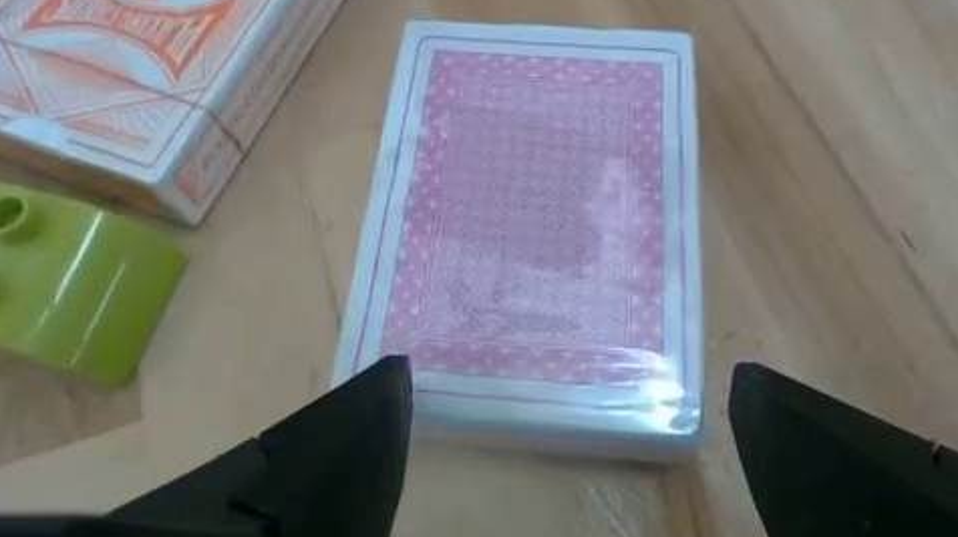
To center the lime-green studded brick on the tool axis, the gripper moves 4in left and 0in up.
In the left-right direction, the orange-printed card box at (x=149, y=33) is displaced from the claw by 4in left.
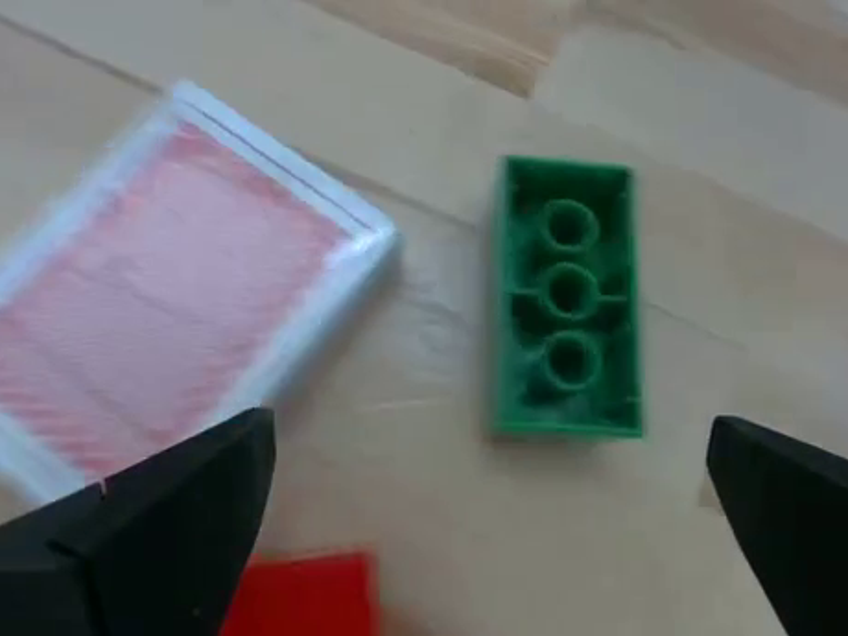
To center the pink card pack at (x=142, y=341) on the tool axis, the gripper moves 3in left and 0in up.
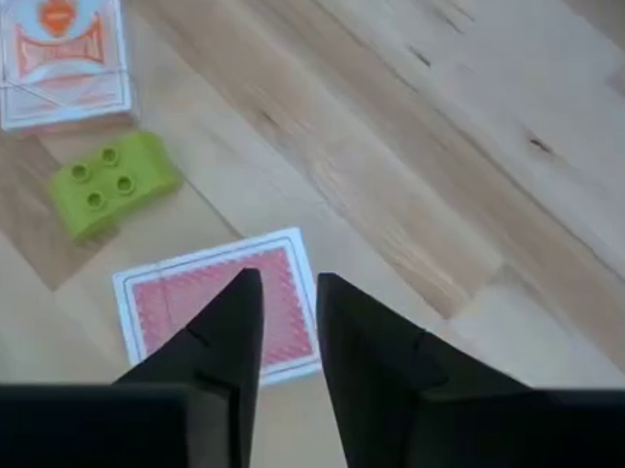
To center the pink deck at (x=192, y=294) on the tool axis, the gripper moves 1in left and 2in down.
